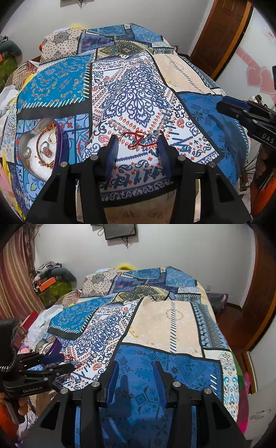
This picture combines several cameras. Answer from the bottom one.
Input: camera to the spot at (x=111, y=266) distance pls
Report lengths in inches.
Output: Around 48.6 in.
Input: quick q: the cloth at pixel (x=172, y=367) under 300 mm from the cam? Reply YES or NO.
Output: YES
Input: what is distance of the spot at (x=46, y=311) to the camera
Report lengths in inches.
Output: Close to 29.7 in.
